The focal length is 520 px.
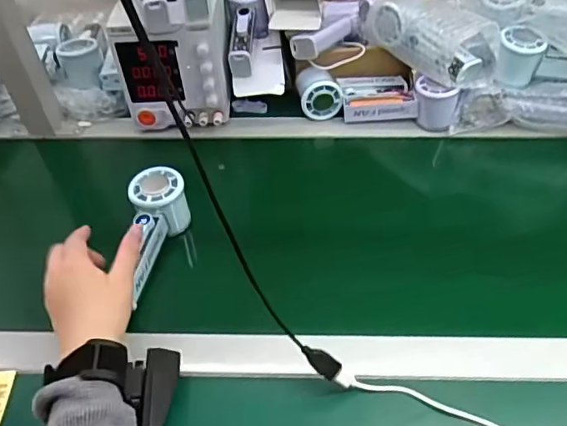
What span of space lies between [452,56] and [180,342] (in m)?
0.45

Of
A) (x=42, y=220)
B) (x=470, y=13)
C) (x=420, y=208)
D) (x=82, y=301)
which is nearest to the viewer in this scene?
(x=82, y=301)

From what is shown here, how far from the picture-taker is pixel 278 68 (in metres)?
0.70

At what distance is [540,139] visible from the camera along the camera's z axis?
27.18 inches

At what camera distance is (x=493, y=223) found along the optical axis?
2.877 ft

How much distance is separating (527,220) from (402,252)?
9.25 inches

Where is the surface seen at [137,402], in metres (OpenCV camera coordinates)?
(-0.112, 0.146, 0.404)

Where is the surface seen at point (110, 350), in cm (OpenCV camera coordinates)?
(-13.4, 10.6, 40.7)

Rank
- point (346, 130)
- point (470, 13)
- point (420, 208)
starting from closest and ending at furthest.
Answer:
point (470, 13)
point (346, 130)
point (420, 208)

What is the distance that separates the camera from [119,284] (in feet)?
1.46

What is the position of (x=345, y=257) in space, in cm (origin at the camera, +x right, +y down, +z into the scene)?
(12.2, 8.7, 100.4)

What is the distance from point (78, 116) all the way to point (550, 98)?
0.62m

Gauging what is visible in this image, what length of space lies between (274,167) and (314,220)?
0.423ft

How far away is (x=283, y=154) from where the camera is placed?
0.98 m

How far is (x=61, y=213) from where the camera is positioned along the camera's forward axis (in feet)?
2.73

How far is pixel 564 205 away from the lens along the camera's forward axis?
2.551 ft

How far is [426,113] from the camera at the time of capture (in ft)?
2.22

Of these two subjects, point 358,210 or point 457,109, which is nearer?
point 457,109

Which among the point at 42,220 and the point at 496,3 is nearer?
the point at 496,3

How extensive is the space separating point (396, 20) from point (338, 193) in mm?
388

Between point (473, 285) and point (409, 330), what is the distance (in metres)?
0.15

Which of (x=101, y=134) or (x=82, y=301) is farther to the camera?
(x=101, y=134)

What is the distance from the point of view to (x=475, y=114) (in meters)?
0.67
